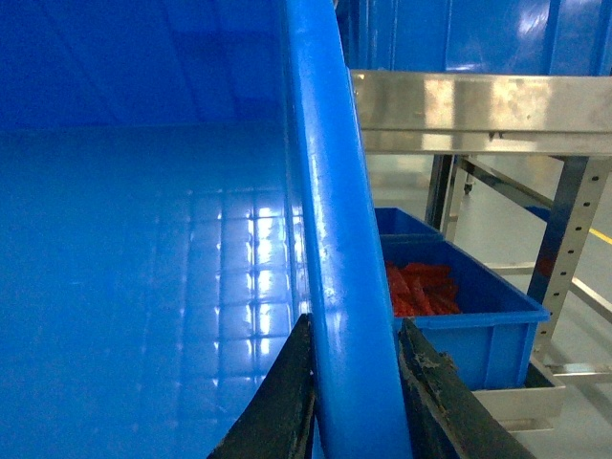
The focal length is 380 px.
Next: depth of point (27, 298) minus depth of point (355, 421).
by 16.4 cm
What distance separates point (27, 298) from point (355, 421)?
Looks like 24.6 cm.
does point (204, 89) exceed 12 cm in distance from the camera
Yes
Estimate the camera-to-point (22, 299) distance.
Somewhere near 23.4 cm.
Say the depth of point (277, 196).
The depth is 26.6 cm.
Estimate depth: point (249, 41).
23.8 cm or so.
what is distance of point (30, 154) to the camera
Maybe 27.7 cm.
